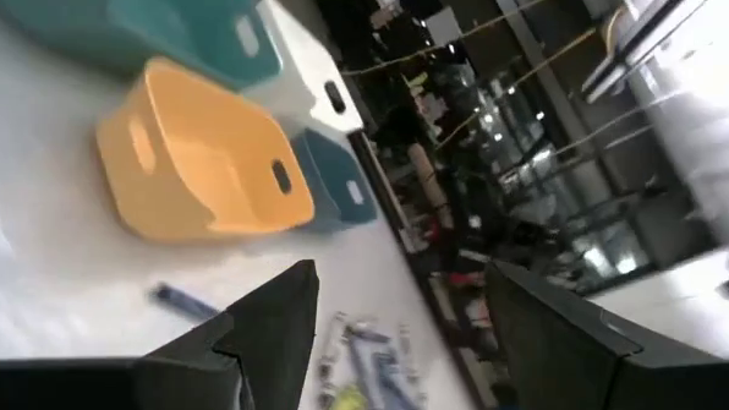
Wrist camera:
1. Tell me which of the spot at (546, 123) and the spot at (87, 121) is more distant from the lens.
the spot at (546, 123)
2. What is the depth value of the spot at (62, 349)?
~18.0 centimeters
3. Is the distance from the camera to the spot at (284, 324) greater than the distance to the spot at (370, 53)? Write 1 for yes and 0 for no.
0
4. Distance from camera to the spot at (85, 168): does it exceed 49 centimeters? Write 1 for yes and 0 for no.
0
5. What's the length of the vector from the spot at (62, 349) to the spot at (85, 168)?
~10.9 centimeters
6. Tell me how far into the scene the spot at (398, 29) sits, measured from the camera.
~363.6 centimeters
